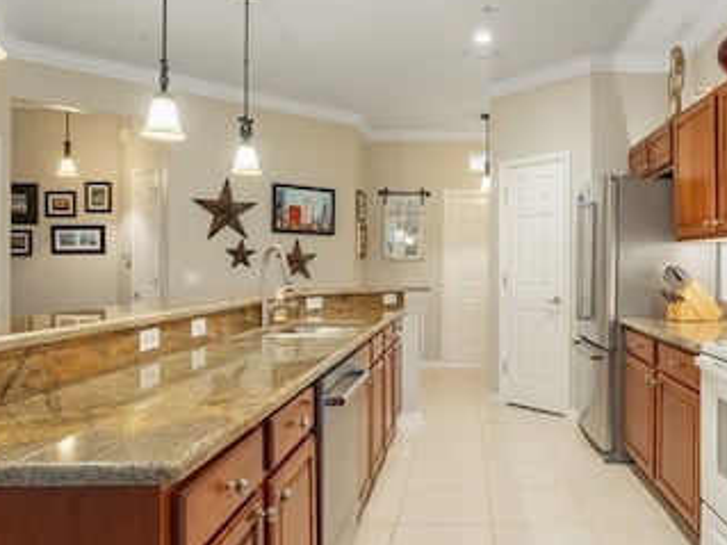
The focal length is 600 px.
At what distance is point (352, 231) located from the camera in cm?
658

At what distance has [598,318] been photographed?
11.7ft

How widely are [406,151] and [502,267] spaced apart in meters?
2.66

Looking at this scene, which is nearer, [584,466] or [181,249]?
[584,466]

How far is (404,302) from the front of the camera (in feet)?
15.5

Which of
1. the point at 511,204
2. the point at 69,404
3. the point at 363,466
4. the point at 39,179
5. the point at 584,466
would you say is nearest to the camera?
the point at 69,404

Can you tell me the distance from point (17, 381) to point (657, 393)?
8.53ft

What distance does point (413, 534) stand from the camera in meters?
2.74

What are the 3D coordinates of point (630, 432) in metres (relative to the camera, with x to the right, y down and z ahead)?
(1.58, 0.95, 3.30)

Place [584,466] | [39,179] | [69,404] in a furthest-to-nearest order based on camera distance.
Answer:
[39,179], [584,466], [69,404]

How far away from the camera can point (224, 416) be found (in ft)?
4.48

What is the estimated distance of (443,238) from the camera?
7200 millimetres

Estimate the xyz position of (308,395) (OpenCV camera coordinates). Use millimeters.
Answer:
(-151, 391, 1972)

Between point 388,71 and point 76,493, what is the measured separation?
15.1 ft

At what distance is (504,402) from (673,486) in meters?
2.55

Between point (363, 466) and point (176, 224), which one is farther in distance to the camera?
point (176, 224)

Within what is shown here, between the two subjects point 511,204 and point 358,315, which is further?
point 511,204

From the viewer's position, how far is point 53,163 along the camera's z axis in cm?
696

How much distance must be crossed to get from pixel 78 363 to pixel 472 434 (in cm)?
304

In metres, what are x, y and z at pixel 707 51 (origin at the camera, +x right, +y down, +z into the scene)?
(2.31, -1.49, 3.65)

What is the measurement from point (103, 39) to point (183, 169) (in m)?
1.21

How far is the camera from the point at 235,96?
5.90 meters

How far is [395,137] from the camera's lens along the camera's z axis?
7.31m
